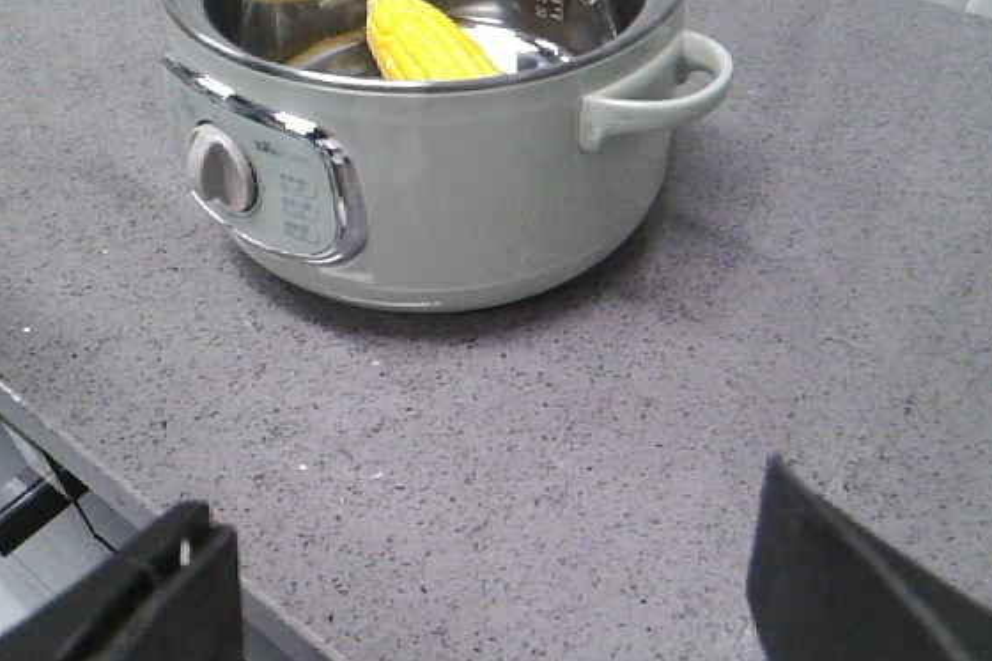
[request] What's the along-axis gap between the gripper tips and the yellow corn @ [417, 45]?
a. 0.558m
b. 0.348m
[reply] b. 0.348m
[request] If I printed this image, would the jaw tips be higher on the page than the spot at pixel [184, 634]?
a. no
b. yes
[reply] b. yes
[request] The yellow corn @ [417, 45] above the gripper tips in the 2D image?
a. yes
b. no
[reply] a. yes
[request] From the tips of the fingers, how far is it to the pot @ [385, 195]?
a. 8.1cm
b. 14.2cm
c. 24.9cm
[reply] c. 24.9cm
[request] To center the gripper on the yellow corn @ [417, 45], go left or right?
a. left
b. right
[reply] a. left
